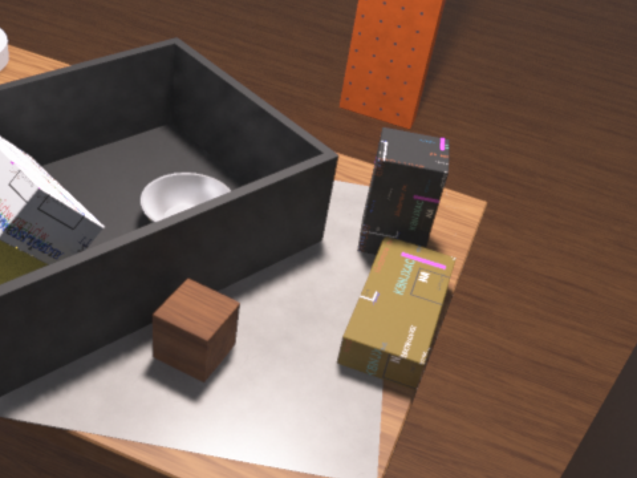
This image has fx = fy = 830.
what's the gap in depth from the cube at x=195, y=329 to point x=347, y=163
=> About 34.3 cm
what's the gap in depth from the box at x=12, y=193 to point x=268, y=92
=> About 204.3 cm
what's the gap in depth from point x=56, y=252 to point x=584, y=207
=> About 173.4 cm
